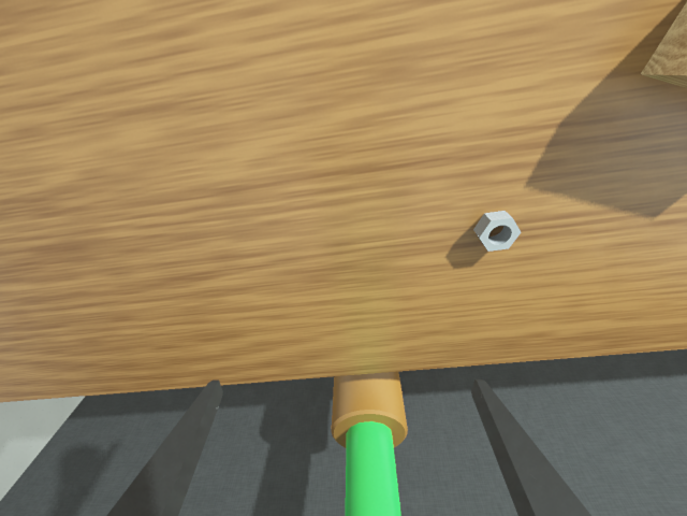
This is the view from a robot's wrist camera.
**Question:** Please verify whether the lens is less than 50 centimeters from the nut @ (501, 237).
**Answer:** Yep

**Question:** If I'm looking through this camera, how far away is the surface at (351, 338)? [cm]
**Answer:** Approximately 30.5 centimeters

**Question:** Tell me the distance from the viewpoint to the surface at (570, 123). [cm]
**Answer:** Approximately 19.8 centimeters

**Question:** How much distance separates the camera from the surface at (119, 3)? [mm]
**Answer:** Approximately 171 millimeters

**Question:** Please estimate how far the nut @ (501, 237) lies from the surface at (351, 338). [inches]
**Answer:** Approximately 6.4 inches

